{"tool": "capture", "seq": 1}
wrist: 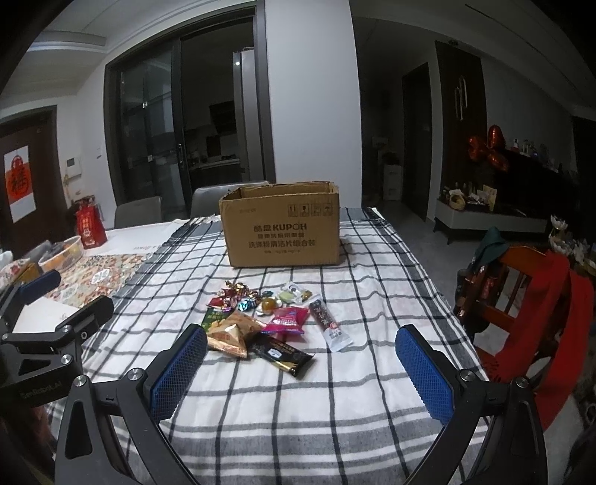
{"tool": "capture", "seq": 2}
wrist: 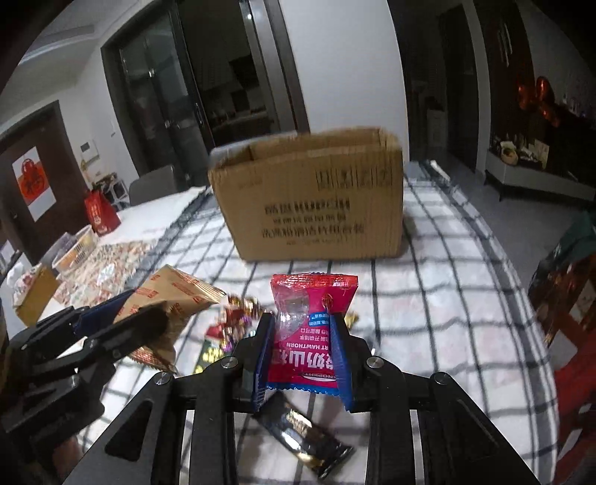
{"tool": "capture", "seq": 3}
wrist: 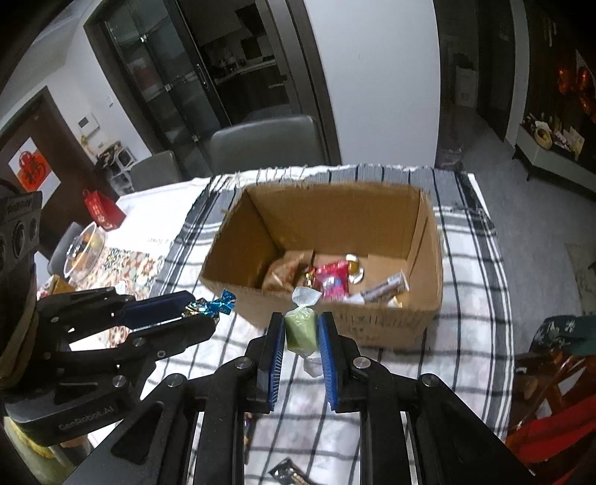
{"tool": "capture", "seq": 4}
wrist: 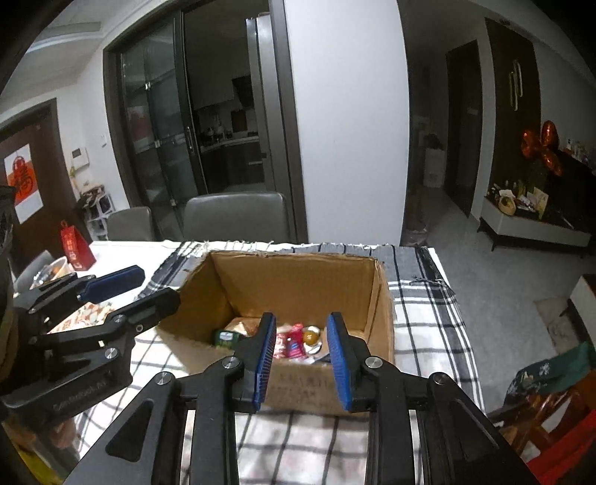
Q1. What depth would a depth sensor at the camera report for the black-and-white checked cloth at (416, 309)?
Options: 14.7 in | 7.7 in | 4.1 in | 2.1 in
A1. 14.7 in

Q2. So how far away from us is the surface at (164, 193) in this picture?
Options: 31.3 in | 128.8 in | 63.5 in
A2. 63.5 in

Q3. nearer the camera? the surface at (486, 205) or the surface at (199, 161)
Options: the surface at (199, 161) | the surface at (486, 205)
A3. the surface at (199, 161)

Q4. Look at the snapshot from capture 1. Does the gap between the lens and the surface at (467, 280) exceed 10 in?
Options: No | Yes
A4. Yes

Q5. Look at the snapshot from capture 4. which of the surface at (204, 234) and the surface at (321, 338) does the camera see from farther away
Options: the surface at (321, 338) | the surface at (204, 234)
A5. the surface at (204, 234)

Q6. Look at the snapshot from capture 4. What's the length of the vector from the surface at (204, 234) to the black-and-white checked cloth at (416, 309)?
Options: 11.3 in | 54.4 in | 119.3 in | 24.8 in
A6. 24.8 in

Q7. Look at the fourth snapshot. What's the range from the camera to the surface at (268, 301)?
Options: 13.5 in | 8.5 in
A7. 13.5 in

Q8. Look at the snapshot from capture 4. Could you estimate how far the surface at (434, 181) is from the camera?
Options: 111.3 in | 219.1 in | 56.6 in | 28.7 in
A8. 111.3 in

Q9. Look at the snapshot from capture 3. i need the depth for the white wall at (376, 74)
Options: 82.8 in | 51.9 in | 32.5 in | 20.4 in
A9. 32.5 in

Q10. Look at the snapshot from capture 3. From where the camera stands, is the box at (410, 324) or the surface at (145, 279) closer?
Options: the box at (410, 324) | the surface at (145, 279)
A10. the box at (410, 324)

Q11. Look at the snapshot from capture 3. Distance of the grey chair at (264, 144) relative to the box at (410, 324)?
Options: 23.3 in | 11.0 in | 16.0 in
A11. 23.3 in

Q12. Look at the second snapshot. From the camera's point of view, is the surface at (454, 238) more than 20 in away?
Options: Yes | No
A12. No

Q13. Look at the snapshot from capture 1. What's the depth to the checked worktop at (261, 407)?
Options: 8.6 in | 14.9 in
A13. 8.6 in

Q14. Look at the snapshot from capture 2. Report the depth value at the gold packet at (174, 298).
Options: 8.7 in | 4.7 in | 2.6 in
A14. 4.7 in

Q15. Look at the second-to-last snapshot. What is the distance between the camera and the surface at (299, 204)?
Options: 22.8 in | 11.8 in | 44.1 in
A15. 11.8 in

